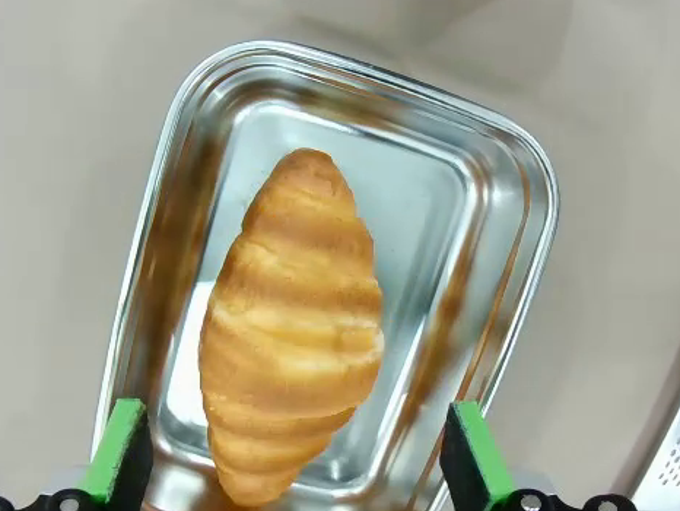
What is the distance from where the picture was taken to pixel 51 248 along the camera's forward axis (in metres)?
0.208

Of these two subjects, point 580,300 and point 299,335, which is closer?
point 299,335

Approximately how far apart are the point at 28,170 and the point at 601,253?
26.0cm

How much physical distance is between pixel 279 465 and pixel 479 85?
172 millimetres

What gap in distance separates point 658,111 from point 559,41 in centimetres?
6.2

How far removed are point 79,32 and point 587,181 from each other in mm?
229

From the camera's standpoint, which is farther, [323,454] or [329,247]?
[323,454]

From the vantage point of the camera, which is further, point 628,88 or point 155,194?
point 628,88

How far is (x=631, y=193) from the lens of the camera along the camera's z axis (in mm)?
220

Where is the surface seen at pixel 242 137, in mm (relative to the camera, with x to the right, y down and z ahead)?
(-37, -45, 197)

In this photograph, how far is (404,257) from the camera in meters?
0.217

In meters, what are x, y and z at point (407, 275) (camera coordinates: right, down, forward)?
(0.028, 0.008, 0.218)

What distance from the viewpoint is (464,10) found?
0.650 ft

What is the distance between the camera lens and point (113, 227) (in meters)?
0.208

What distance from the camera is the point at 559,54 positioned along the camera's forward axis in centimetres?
20.4

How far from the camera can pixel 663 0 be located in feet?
0.658

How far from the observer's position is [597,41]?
8.02 inches

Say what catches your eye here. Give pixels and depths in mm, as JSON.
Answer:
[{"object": "tan table", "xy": [18, 98], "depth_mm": 192}]
